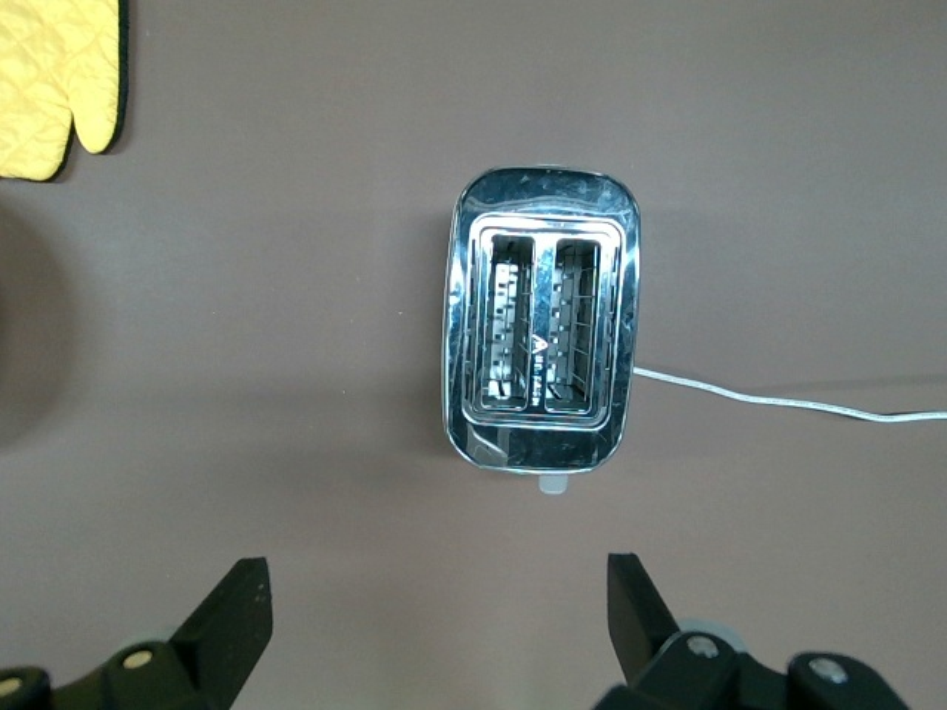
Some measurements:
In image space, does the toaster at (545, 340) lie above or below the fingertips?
The toaster at (545, 340) appears above the fingertips in the picture.
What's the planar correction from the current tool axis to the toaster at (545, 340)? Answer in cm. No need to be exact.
The gripper should go 7 cm to the right and 4 cm up.
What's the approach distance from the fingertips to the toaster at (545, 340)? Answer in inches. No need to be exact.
Roughly 12 in.
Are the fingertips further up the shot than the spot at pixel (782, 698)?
Yes.
